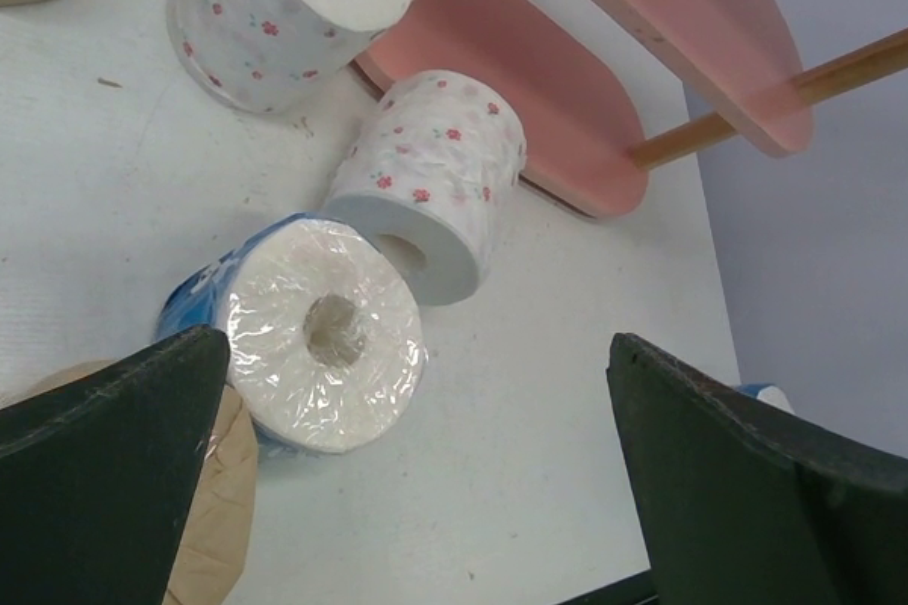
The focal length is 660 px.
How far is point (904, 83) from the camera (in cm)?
72.6
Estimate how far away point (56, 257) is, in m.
0.332
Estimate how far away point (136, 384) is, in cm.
10.6
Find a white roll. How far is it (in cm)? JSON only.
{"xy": [304, 297], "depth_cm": 29.9}
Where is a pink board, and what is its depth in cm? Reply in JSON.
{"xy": [474, 32], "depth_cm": 55.9}
